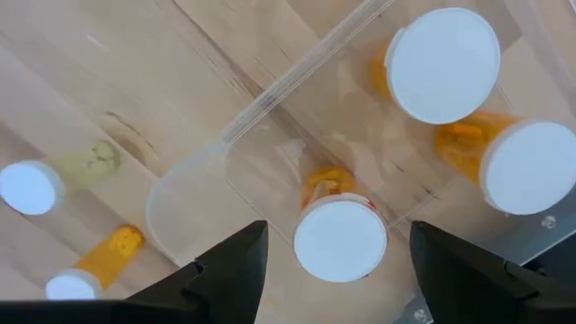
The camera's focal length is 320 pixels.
(1) In 3D, how far are the fingertips from the round white cap at pixel (530, 170)? Round it. Don't use digits.
Solution: four inches
